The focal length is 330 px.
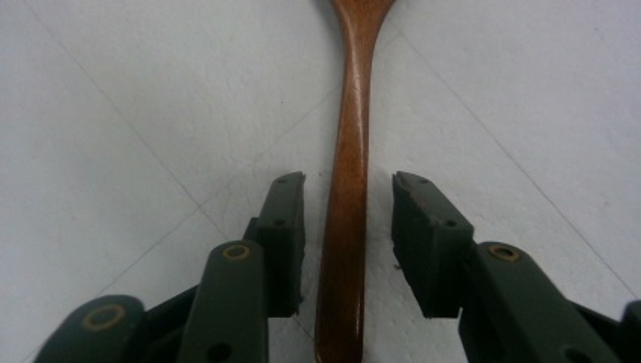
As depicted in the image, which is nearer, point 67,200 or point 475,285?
point 475,285

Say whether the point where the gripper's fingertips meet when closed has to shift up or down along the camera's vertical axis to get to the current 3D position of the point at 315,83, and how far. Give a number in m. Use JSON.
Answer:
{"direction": "up", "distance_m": 0.040}

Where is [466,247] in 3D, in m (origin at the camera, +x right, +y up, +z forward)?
(0.031, -0.014, 0.069)

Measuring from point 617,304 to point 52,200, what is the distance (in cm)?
20.3

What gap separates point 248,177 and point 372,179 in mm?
43

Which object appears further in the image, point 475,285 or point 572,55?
point 572,55

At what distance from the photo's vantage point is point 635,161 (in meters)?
0.114

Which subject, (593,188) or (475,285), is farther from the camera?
(593,188)

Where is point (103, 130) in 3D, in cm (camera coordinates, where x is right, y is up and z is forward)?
(-7.6, 1.8, 11.5)

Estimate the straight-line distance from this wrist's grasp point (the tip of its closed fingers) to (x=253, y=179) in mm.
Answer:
33

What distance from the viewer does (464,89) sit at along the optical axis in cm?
11.4

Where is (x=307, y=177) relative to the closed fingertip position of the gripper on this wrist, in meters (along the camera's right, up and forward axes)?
(-0.013, 0.008, 0.003)

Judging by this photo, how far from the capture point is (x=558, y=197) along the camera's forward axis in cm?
11.4

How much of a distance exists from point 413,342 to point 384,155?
0.219ft

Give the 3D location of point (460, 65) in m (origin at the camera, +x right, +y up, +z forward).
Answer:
(0.049, 0.040, 0.114)

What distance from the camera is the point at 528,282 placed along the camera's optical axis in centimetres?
5.9

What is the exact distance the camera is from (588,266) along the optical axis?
11.5 cm

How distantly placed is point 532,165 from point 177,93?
0.417 feet

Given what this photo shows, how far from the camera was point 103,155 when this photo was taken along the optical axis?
0.115 metres

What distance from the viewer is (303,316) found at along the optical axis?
0.377 feet

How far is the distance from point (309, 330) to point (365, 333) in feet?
0.065

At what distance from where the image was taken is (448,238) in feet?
0.224

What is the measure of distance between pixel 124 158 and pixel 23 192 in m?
0.038

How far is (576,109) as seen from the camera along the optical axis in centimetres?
11.4

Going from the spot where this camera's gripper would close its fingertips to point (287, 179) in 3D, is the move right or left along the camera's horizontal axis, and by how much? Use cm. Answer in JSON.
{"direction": "left", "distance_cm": 1.8}
